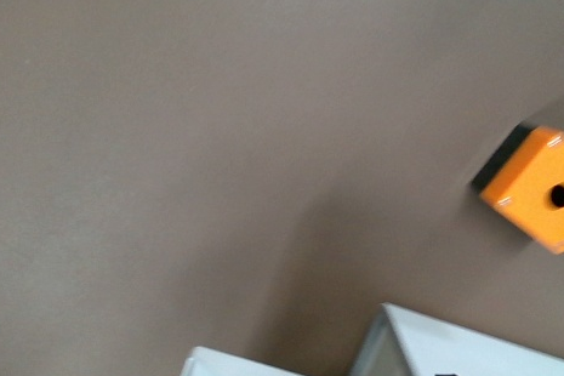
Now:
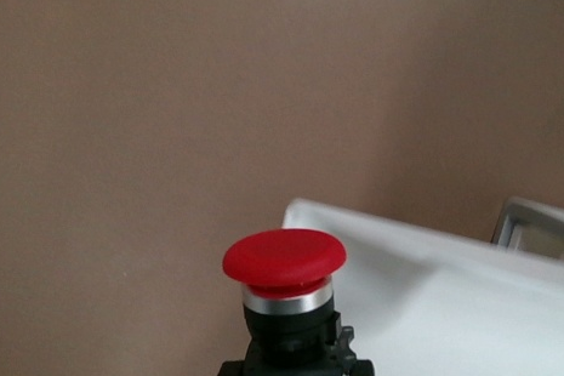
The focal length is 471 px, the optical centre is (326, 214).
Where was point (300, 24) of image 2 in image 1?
[230, 158]
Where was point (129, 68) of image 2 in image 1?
[87, 175]
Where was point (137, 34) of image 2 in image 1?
[97, 150]
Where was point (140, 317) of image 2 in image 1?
[81, 361]
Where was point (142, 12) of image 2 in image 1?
[102, 135]
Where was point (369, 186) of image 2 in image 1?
[275, 281]
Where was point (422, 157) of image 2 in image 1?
[319, 264]
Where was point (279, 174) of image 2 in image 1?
[204, 265]
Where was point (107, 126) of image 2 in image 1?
[65, 217]
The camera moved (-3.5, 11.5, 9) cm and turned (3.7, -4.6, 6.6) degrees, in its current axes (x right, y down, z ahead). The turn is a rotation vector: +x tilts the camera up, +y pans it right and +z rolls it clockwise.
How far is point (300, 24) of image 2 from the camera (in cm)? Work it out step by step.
In image 1: (230, 158)
Lens distortion: small
With the camera's turn undone = (230, 158) rotated by (-3.7, 4.6, -6.6) degrees = (265, 198)
Disparity in y = 198 - 24 = 174 px
Pixels from centre = 198 - 214 = -16 px
Depth = (focal length * move down - pixels from centre * move ahead) / disparity = (471 * 11.5 - (-16) * 9) / 174 = (5416.5 - (-144)) / 174 = 5560.5 / 174 = 32.0 cm
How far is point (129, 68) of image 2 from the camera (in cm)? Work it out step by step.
In image 1: (87, 175)
Lens distortion: small
With the camera's turn undone = (87, 175) rotated by (-3.7, 4.6, -6.6) degrees = (132, 231)
Disparity in y = 231 - 68 = 163 px
Pixels from centre = 231 - 214 = 17 px
Depth = (focal length * move down - pixels from centre * move ahead) / disparity = (471 * 11.5 - 17 * 9) / 163 = (5416.5 - 153) / 163 = 5263.5 / 163 = 32.3 cm
